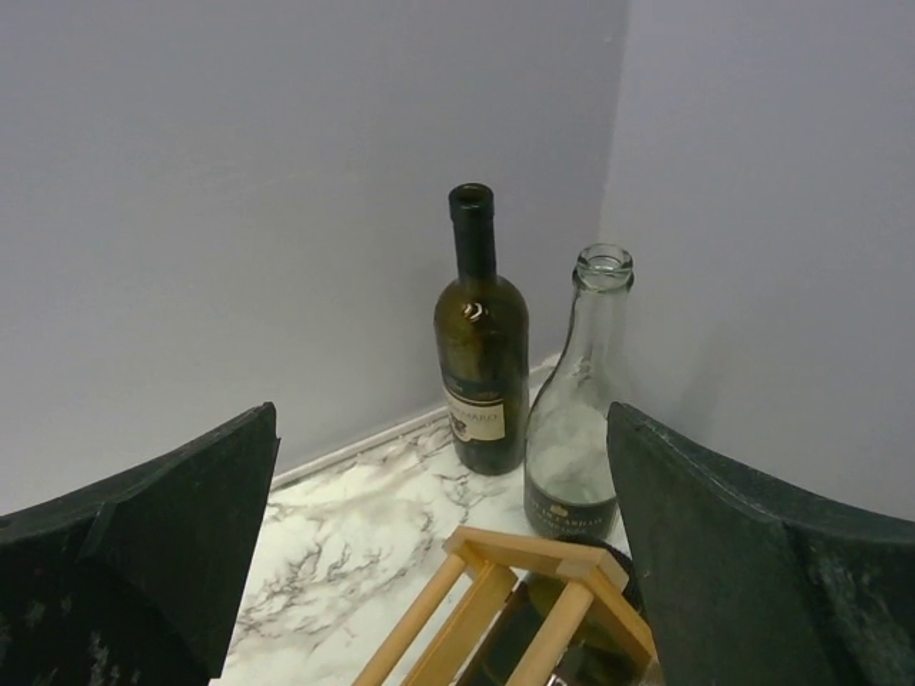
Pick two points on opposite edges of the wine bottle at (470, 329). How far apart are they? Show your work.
Actual size: about 7.2 cm
Opposite edges: (435, 329), (528, 329)
Size in pixels = 528 - 435 = 93 px
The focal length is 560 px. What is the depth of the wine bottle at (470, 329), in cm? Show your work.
Distance = focal length * actual size / size in pixels = 560 * 7.2 / 93 = 43.4 cm
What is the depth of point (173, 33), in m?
0.305
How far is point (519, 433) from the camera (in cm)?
51.1
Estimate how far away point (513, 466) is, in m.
0.545
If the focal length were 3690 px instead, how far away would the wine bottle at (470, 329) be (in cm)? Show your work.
Distance = focal length * actual size / size in pixels = 3690 * 7.2 / 93 = 285.7 cm
